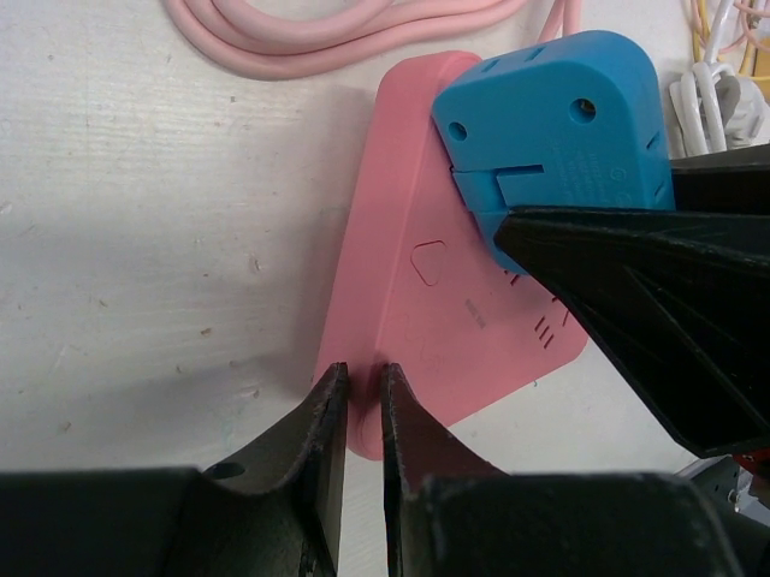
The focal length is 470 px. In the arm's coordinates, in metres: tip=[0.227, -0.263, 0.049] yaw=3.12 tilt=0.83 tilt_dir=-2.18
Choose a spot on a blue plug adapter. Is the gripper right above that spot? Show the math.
Blue plug adapter: at (551, 123)
Spot straight below the gripper: (366, 369)
Gap right in the picture ~ 0.023 m
Gap up in the picture ~ 0.071 m
Picture right, in the arm's axes = (cos(yaw), sin(yaw)) = (cos(3.12), sin(3.12)) = (-1.000, 0.022)
Picture up, in the arm's axes = (-sin(yaw), cos(yaw)) = (-0.022, -1.000)
Move = gap right * picture right + gap up * picture up = 0.023 * (-1.000, 0.022) + 0.071 * (-0.022, -1.000) = (-0.025, -0.070) m
New position = tip + move = (0.227, -0.263) + (-0.025, -0.070) = (0.202, -0.333) m
Length of the move = sqrt((-0.025)**2 + (-0.070)**2) = 0.074 m
Lined up (within 0.02 m)? 0.074 >= 0.02, so no
